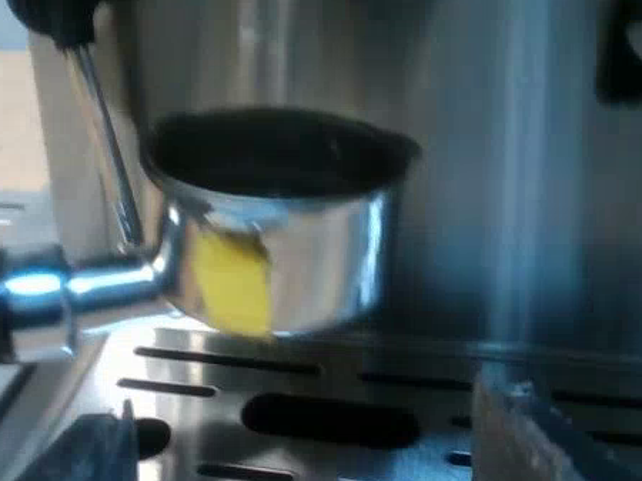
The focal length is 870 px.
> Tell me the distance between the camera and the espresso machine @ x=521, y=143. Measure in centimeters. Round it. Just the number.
26
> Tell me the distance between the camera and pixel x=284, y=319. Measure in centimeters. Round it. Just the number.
20
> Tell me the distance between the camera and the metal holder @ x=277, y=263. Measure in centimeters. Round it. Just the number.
19
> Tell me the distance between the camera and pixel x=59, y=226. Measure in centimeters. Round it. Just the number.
30
